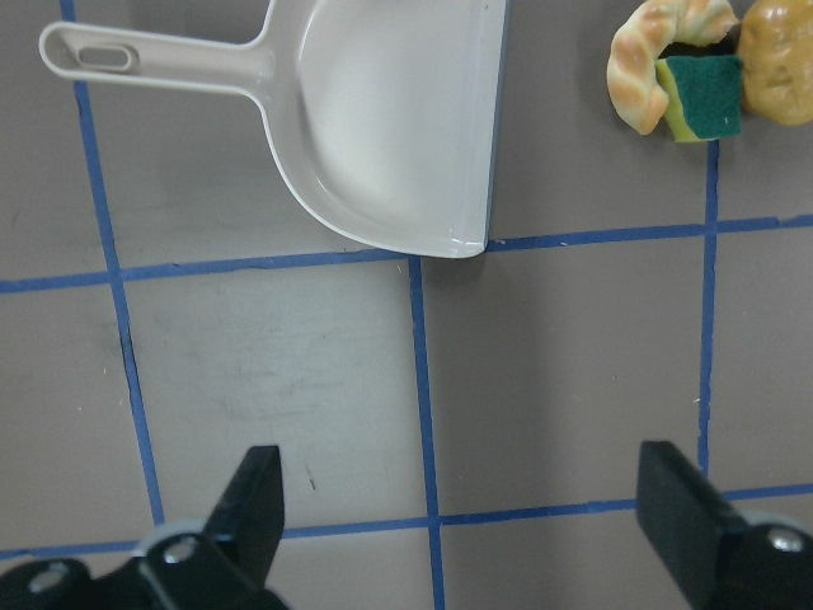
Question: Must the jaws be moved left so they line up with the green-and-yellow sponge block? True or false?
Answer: False.

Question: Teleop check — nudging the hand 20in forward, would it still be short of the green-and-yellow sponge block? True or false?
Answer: False.

